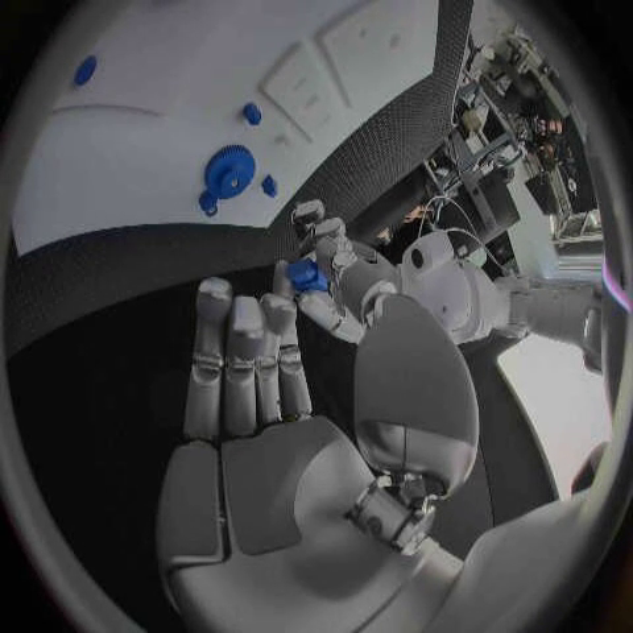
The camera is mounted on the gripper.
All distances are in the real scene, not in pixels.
A straight line from point column 202, row 239 to point column 422, row 152 would be 23.8 inches long.
The distance between the camera and point column 406, row 152 comes out to 14.0 inches.
Of point column 187, row 198 and point column 422, row 152, the one in front from the camera's view is point column 187, row 198.
